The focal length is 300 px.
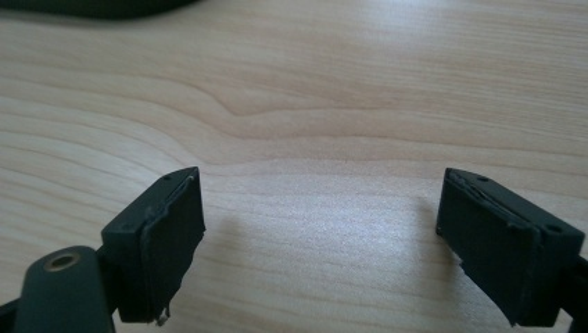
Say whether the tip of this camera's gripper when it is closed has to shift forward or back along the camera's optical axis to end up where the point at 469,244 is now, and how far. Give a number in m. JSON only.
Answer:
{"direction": "back", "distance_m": 0.036}

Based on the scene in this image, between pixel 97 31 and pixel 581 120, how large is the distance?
0.755 ft

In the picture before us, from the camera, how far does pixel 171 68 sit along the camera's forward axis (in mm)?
147

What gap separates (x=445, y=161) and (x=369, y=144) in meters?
0.03

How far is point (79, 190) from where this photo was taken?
0.12m

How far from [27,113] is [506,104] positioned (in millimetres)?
215

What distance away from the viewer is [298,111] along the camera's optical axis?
5.11 inches

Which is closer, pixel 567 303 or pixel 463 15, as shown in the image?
pixel 567 303

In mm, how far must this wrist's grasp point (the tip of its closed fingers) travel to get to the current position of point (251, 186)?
26

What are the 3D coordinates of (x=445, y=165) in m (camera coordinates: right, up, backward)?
(0.058, 0.000, -0.114)

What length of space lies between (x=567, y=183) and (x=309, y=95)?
0.333 feet

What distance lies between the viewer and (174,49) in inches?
5.99

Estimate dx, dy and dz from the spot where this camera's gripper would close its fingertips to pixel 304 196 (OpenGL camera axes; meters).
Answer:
(-0.005, -0.005, -0.001)

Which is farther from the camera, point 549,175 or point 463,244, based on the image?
point 549,175

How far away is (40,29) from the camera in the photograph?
0.17 m

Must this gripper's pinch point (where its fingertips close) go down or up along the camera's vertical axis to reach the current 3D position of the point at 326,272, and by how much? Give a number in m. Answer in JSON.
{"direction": "down", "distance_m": 0.029}

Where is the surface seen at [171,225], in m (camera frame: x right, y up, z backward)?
(-0.029, -0.014, -0.072)

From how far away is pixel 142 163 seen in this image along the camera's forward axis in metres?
0.13

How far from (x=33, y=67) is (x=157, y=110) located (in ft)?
0.26

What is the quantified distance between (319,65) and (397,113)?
0.04m

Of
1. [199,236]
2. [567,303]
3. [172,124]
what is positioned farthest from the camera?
[172,124]

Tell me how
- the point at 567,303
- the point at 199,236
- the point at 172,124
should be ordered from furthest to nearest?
the point at 172,124 → the point at 199,236 → the point at 567,303

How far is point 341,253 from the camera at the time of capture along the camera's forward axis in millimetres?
104

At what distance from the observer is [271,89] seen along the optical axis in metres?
0.14

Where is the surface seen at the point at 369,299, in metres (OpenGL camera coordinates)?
(0.025, -0.043, -0.097)

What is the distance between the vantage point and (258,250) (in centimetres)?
10.7

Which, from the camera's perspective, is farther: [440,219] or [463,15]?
[463,15]
